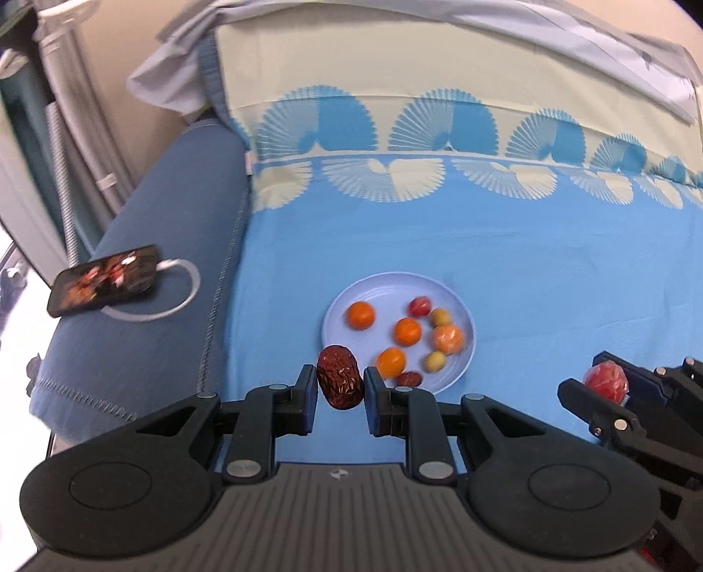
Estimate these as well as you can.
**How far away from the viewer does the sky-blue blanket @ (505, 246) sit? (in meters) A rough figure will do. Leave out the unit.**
0.54

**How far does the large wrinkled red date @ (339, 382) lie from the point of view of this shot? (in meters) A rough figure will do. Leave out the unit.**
0.14

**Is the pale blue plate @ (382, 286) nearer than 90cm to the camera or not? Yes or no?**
Yes

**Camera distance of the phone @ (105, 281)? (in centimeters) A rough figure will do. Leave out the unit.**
31

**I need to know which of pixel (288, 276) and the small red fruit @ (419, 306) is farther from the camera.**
pixel (288, 276)

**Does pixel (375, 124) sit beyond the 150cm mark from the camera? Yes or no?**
No

